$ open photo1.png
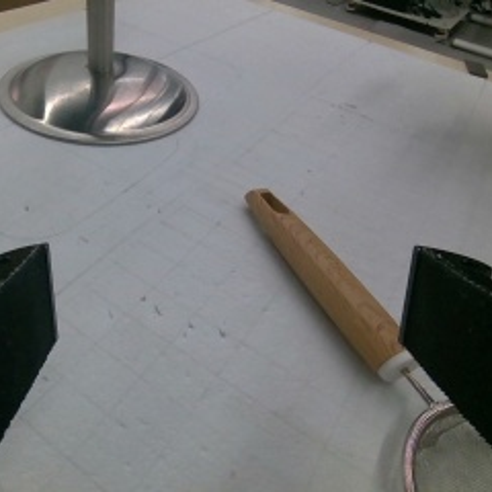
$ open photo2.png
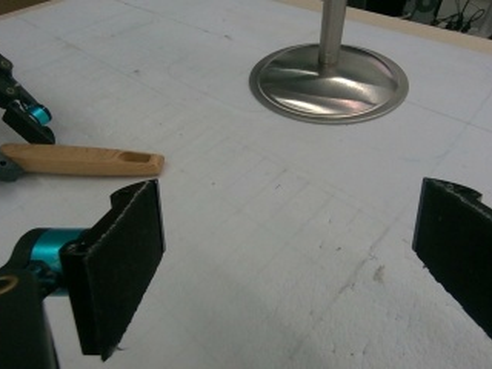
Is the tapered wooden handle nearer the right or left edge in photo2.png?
left
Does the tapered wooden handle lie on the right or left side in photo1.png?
right
